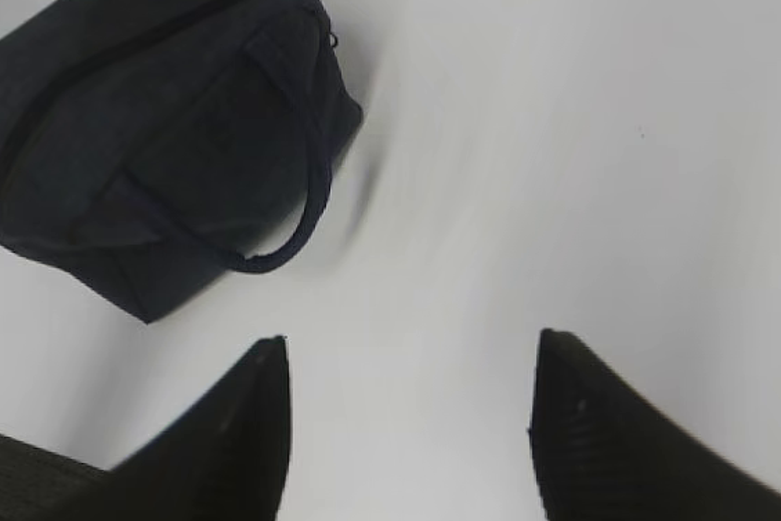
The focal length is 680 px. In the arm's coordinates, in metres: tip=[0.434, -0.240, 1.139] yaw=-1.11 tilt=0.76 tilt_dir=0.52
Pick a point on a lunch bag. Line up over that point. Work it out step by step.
Lunch bag: pixel (151, 115)
Where the gripper would land: (431, 450)
Error right in the picture ≈ -0.145 m
Error up in the picture ≈ 0.168 m
Picture right, in the arm's axes = (cos(yaw), sin(yaw)) = (cos(-1.11), sin(-1.11)) = (0.445, -0.896)
Picture up, in the arm's axes = (-sin(yaw), cos(yaw)) = (0.896, 0.445)
Move = error right · picture right + error up · picture up = -0.145 · (0.445, -0.896) + 0.168 · (0.896, 0.445) = (0.086, 0.205) m
Target = tip + move = (0.434, -0.240) + (0.086, 0.205) = (0.520, -0.035) m
Distance to move = √(0.086² + 0.205²) = 0.222 m
Lined up before moving (within 0.02 m)? 0.222 ≥ 0.02, so no
